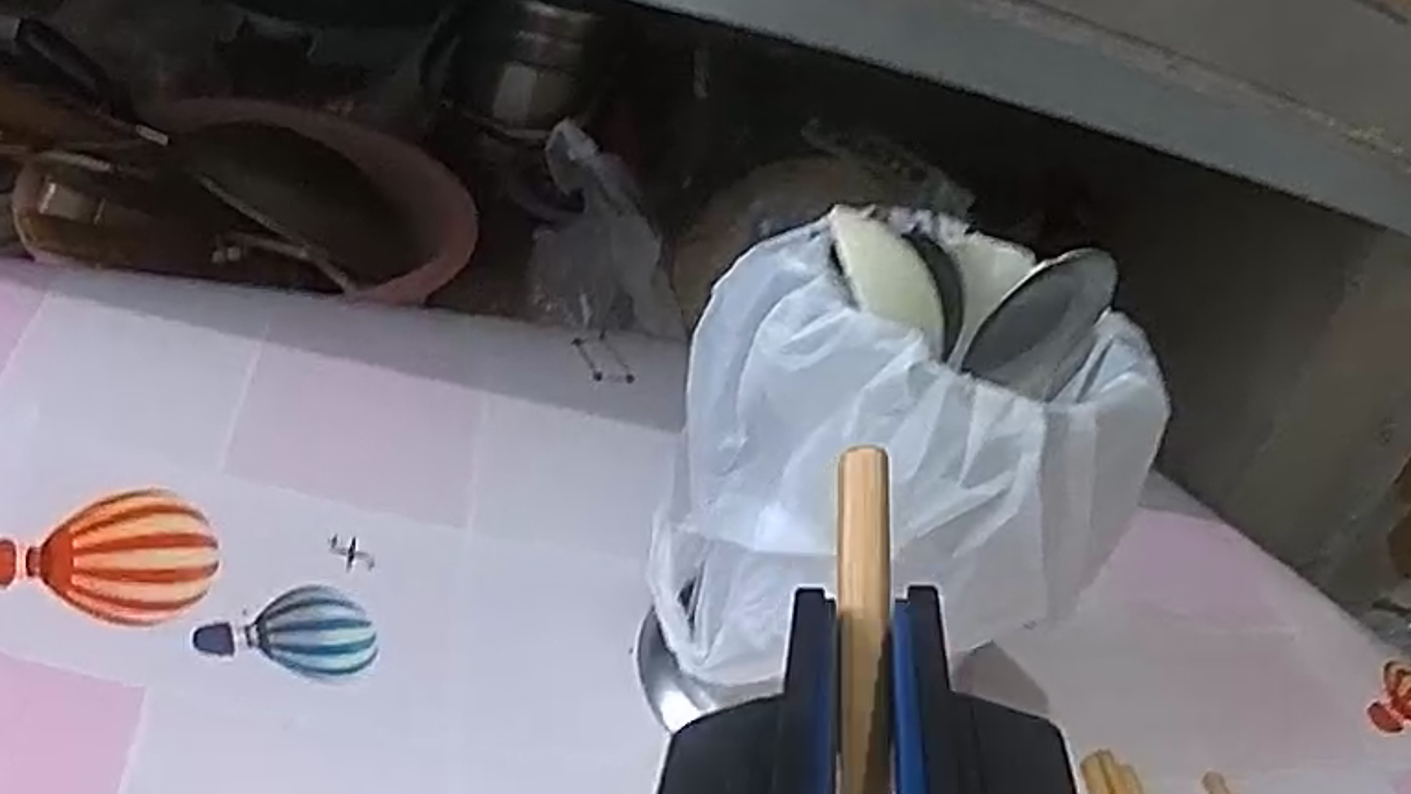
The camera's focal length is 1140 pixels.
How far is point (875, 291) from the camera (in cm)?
29.6
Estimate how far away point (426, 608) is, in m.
0.362
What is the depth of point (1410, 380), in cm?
64.9
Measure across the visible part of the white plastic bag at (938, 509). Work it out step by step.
Physical size ≈ 12.7 cm
Opposite edges: (685, 431), (1102, 560)
Size in pixels = sqrt((1102 - 685)^2 + (560 - 431)^2) = 436 px
